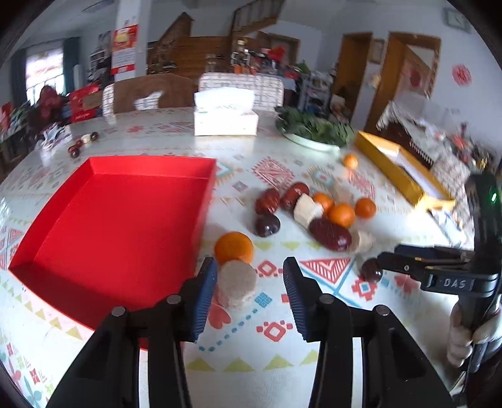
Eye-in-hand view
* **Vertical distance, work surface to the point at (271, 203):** 1 inch
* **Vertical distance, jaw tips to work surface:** 2 inches
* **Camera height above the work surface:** 6 inches
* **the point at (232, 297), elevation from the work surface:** 1 inch
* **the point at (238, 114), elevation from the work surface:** 2 inches
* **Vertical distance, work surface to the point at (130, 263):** 0 inches
